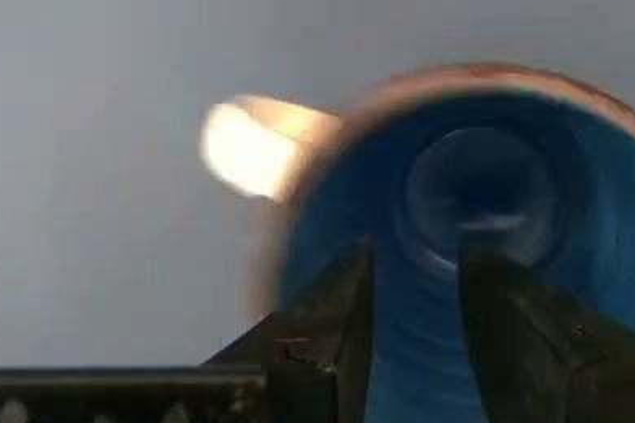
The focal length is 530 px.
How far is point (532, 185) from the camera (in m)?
0.178
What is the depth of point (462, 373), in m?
0.172
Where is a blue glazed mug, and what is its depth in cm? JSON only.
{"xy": [485, 154], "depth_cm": 17.5}
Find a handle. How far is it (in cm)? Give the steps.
Location: (261, 130)
Edge pixels: (250, 195), (279, 100)
Span in the image = √((279 − 250)² + (195 − 100)²) = 99 px
True span ≈ 3.3 cm
Distance = focal length × true span ÷ span in the image = 530 × 3.3 ÷ 99 = 17.7 cm
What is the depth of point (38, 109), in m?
0.167
